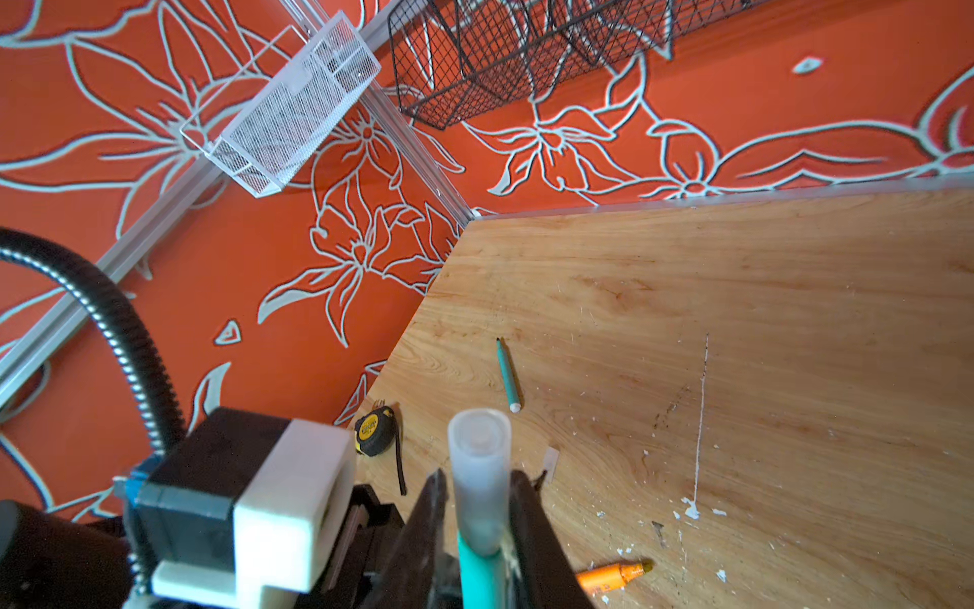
If a waterline drawn on the image rose steadily from its bottom edge, which of the orange pen seen at (606, 578) or the teal pen seen at (502, 351) would it reach last?
the teal pen
Would an on-camera flash light the orange pen seen at (606, 578) less strongly than the teal pen seen at (502, 351)?
no
Sliding a ruler held flat across the picture from its top edge downward, which of the orange pen seen at (606, 578) or the pen cap seen at (478, 428) does the ruler reach first?
the pen cap
If the true camera distance of the orange pen seen at (606, 578) were mistakenly recorded as the distance of the pen cap seen at (478, 428), would the recorded value for the pen cap seen at (478, 428) be too low or too high?
too high
